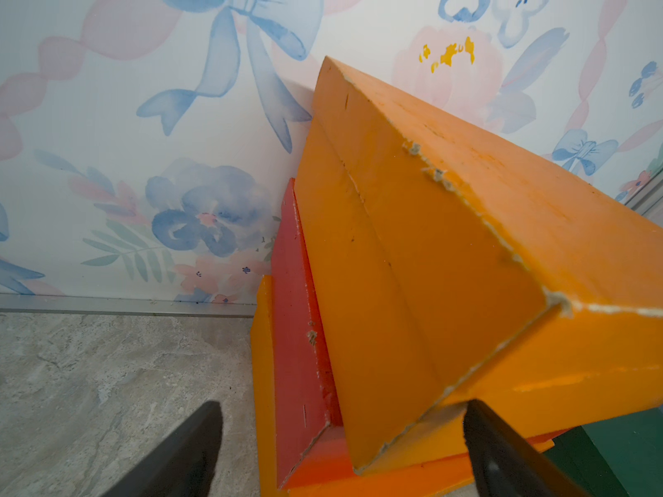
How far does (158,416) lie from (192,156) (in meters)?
0.27

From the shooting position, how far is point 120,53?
0.26 meters

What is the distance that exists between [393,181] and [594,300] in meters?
0.08

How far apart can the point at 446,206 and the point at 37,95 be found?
36.5 centimetres

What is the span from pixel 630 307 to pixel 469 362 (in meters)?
0.04

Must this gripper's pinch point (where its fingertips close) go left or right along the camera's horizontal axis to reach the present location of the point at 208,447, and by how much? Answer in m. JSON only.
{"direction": "left", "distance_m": 0.042}

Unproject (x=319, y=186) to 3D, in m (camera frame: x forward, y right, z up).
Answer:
(0.219, -0.009, 0.045)

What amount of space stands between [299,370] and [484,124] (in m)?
0.39

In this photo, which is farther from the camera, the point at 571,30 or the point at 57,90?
the point at 571,30

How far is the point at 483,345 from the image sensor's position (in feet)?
0.23

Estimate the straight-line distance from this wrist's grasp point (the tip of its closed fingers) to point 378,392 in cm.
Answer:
2.4

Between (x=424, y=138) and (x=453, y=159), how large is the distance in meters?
0.02

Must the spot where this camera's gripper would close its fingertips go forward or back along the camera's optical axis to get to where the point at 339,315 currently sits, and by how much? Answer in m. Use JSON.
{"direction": "forward", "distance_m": 0.061}

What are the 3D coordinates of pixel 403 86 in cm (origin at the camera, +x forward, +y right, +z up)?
(32.6, 8.5, 17.7)

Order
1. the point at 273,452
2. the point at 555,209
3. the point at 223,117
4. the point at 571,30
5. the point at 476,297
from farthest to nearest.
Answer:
the point at 571,30
the point at 223,117
the point at 273,452
the point at 555,209
the point at 476,297

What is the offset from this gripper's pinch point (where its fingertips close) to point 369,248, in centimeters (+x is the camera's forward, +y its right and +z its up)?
(4.0, 1.3, 5.2)

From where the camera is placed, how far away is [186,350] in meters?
0.38

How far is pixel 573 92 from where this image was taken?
14.99 inches

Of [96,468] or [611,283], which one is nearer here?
[611,283]

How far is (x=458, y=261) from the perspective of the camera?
0.272 ft

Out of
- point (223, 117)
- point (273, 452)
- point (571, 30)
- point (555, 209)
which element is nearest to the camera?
point (555, 209)

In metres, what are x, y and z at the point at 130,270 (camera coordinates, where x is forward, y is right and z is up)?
(0.392, -0.271, -0.028)

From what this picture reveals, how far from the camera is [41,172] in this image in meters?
0.30

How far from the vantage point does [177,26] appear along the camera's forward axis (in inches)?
10.12

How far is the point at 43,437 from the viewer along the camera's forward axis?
0.28 m

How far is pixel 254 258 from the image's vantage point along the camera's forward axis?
0.43 m

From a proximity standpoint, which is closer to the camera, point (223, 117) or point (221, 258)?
point (223, 117)
